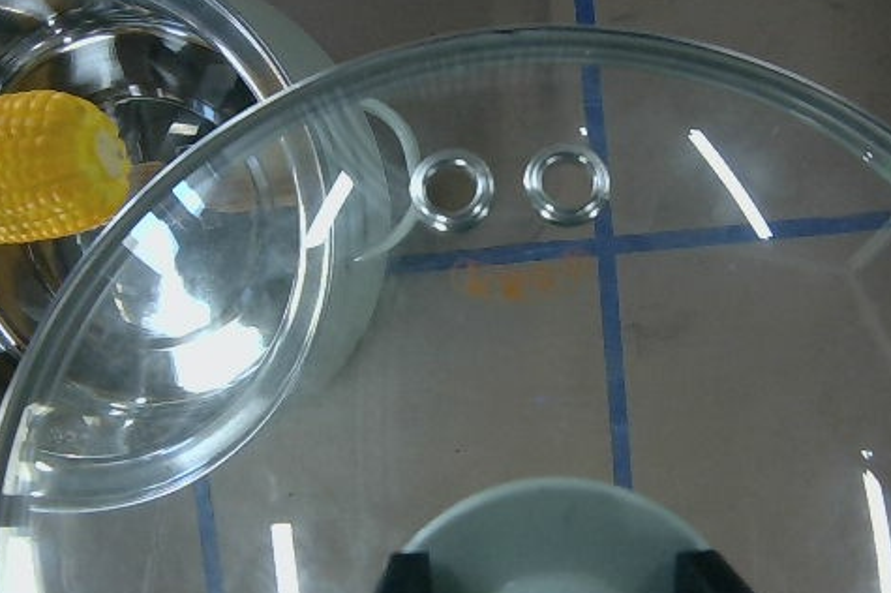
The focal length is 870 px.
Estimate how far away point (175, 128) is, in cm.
44.1
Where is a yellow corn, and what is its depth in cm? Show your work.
Position in the image: (27, 164)
Endpoints: (6, 96), (6, 243)
Apparent size = 243 - 96 = 147 px
Actual size ≈ 6.0 cm
Distance from the camera = focal length · actual size / apparent size = 870 · 6.0 / 147 = 35.5 cm
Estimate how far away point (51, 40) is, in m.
0.408
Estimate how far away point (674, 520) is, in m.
0.155
